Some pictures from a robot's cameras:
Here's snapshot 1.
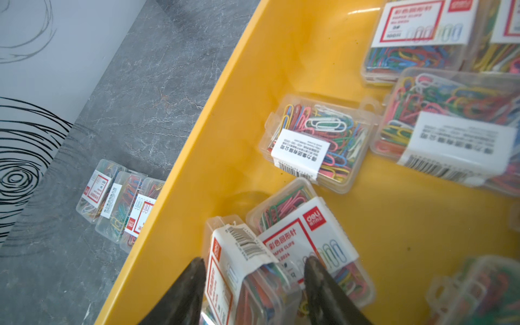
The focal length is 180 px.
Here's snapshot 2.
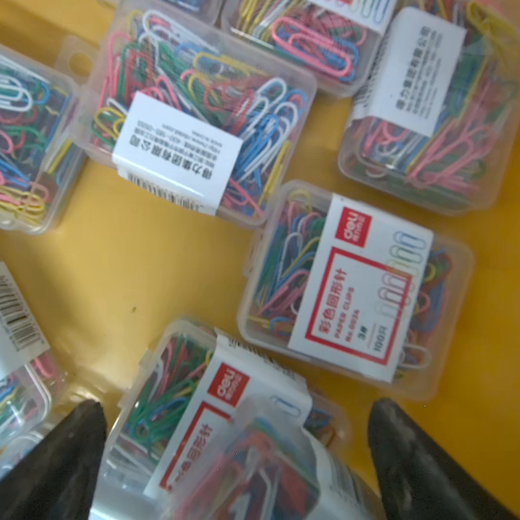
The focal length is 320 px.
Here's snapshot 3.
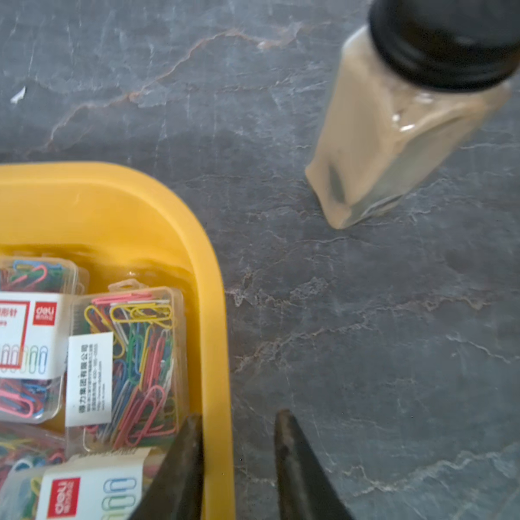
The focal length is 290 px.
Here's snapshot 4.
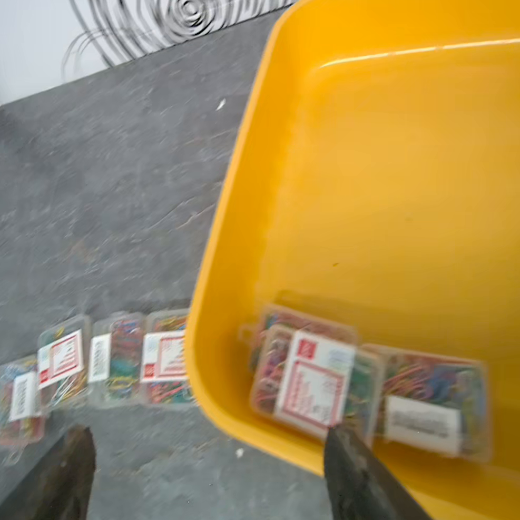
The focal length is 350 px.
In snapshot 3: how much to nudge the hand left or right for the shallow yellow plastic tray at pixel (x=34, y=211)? left by 8.6 cm
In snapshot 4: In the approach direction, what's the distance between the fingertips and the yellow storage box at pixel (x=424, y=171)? approximately 21.4 cm
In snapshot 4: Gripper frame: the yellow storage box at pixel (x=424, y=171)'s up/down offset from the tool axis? up by 0.8 cm
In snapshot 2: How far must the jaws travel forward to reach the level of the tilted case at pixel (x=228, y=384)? approximately 0.5 cm
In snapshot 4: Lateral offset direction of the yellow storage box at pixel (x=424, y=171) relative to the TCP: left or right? right
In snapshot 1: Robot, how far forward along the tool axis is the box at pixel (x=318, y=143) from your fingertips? approximately 5.0 cm
